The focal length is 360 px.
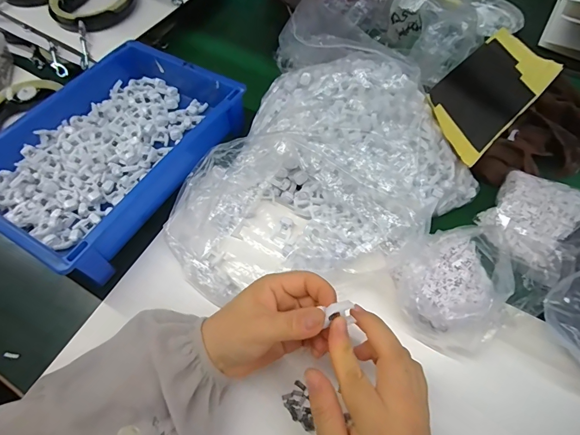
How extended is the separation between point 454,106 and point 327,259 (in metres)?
0.23

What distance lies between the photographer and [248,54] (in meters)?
0.77

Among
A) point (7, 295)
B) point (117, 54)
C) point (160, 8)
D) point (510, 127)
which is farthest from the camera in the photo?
point (160, 8)

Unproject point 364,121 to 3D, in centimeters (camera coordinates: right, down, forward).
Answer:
(8.5, -11.0, 41.2)

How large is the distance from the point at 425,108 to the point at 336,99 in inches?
3.98

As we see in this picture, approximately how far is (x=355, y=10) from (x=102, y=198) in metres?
0.43

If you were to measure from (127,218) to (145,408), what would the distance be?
0.19 m

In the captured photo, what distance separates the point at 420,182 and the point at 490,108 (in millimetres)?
157

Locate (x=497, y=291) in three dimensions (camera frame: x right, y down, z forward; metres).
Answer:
(0.198, 0.070, 0.343)

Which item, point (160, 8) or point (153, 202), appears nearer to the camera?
point (153, 202)

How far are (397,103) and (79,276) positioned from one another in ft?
1.24

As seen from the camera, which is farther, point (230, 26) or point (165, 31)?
point (230, 26)

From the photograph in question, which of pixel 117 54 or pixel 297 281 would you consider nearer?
pixel 297 281

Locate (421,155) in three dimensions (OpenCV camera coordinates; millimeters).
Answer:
(141, -67, 386)

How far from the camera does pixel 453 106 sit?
0.42 m

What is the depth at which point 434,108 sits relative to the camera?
1.334ft

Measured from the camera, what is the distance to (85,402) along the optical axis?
27.5 centimetres

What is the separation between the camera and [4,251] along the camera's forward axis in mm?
423

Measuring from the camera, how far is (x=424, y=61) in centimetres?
46.4

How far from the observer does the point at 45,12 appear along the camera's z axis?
0.57 m

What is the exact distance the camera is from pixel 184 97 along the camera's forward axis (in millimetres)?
526

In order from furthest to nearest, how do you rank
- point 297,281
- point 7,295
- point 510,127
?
point 510,127, point 7,295, point 297,281

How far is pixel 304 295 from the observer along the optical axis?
29.7 cm
